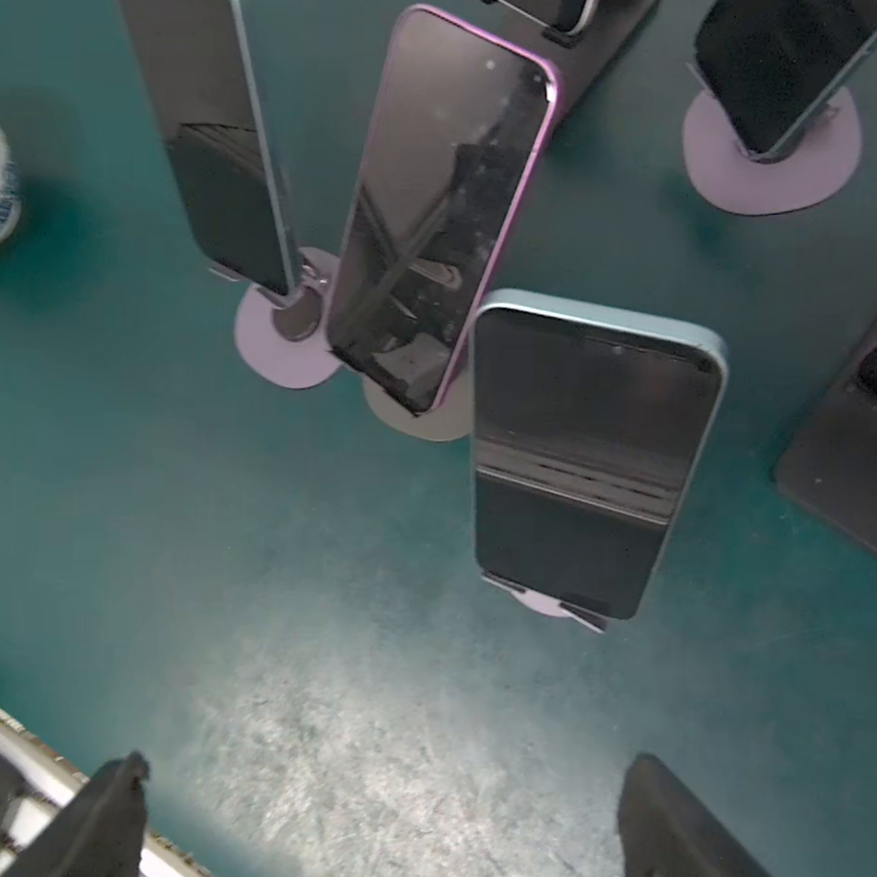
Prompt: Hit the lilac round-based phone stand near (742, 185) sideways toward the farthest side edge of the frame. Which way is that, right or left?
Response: left

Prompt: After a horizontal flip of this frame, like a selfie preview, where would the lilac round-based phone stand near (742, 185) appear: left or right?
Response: left

